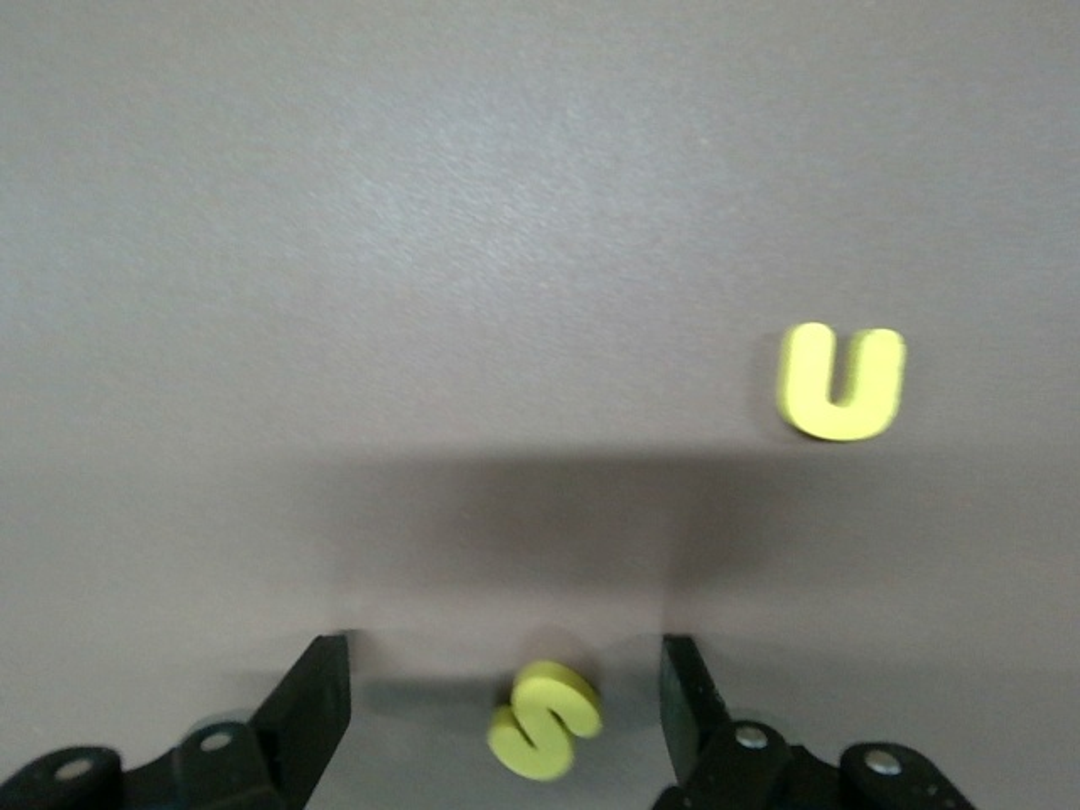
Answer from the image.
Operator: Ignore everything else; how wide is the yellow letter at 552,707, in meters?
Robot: roughly 0.018 meters
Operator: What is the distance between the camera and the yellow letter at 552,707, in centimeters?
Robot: roughly 14.5 centimeters
